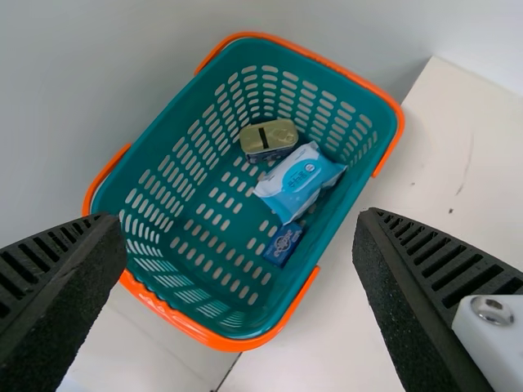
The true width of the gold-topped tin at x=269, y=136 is 6.7 cm.
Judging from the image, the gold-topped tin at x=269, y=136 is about 10.2 cm long.
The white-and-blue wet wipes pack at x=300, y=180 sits 53.0 cm from the camera.
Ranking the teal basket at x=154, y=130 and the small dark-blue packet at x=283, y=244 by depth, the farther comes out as the small dark-blue packet.
